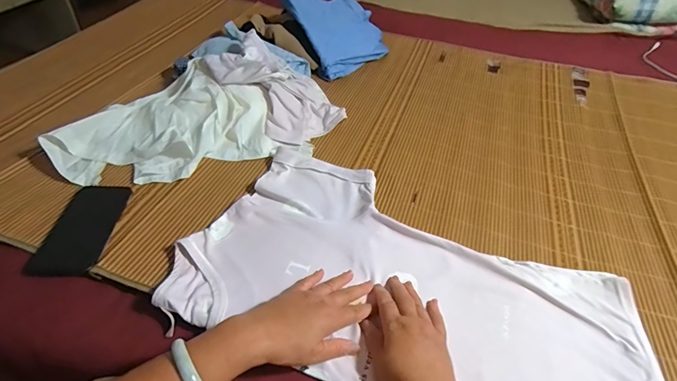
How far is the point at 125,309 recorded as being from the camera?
46.7 centimetres

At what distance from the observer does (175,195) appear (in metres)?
0.606

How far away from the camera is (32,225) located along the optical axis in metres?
0.540

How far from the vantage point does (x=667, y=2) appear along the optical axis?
44.37 inches

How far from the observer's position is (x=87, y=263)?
49.6cm

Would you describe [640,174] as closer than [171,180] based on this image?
No

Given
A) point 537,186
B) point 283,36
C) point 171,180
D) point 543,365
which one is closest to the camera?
point 543,365

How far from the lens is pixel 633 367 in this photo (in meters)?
0.451

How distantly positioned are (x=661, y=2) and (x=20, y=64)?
1.748m

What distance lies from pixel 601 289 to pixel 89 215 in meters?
0.754

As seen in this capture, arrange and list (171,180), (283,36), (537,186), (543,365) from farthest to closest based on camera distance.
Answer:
(283,36) → (537,186) → (171,180) → (543,365)

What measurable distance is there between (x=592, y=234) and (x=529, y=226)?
0.106m

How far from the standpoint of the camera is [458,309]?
19.58 inches

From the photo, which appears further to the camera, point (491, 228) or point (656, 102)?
point (656, 102)

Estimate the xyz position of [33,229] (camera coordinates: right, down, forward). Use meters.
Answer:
(-0.440, 0.056, 0.535)

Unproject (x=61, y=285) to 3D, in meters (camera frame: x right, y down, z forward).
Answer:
(-0.362, 0.124, 0.483)

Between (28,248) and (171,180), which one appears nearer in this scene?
(28,248)

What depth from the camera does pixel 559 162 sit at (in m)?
0.759

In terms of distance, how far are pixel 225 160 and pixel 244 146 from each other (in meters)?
0.043

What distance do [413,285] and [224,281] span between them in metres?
0.256

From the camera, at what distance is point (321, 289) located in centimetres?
46.9

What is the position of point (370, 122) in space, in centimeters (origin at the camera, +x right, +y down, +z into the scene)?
(7.0, -14.6, 79.9)

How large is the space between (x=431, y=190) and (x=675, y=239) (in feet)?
1.334
